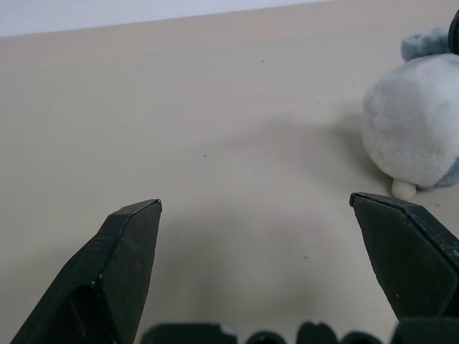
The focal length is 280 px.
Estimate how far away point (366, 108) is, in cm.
17.4
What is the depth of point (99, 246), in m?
0.067
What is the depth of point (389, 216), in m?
0.082
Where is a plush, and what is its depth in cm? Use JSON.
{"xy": [417, 122], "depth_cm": 14.7}
